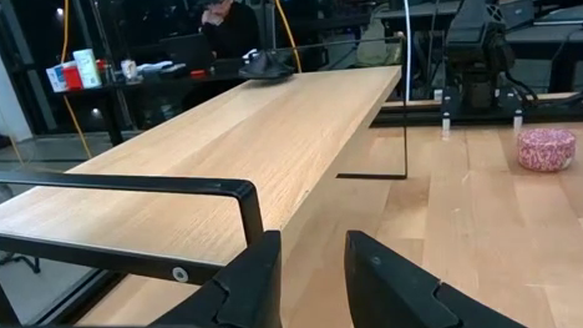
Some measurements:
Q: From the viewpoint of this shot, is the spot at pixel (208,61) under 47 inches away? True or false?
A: false
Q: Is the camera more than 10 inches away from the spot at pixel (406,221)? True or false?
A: true
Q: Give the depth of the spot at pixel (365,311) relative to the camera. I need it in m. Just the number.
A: 0.087
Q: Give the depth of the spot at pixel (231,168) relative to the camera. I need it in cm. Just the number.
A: 25.2
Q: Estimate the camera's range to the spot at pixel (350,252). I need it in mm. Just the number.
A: 98
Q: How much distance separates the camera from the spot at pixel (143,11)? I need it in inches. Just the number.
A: 141.2
